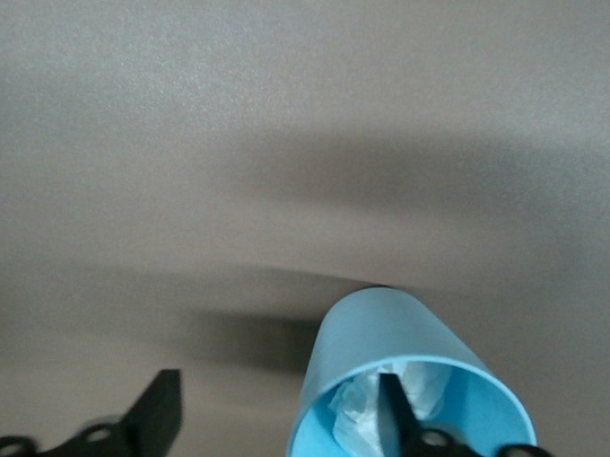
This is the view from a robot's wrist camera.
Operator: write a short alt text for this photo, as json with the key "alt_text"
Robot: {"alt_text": "a robot gripper reaching into a tipped-over container with crumpled plastic inside, on a plain surface"}
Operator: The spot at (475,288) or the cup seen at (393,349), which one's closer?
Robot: The cup seen at (393,349)
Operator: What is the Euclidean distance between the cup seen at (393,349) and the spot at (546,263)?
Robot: Around 0.111 metres
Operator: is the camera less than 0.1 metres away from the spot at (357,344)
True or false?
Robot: False
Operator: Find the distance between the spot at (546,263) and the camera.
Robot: Around 0.200 metres
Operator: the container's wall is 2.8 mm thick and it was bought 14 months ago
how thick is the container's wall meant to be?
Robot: 2.8 mm
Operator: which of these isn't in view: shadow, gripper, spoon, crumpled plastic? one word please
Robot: spoon
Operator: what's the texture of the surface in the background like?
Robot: it's a plain, finely speckled surface with a slight sheen.
